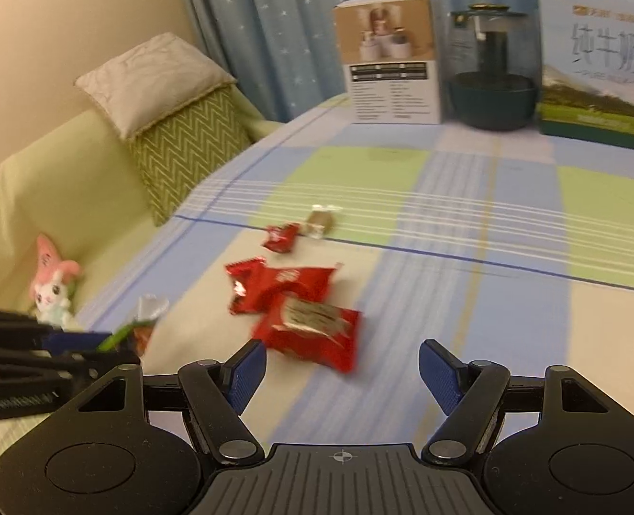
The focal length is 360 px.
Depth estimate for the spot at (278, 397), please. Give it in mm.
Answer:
204
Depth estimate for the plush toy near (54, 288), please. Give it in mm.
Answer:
911
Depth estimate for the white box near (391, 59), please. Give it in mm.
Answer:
422
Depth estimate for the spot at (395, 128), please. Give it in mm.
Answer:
467
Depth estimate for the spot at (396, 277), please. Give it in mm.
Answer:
256
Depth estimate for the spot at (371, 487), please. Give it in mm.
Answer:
47
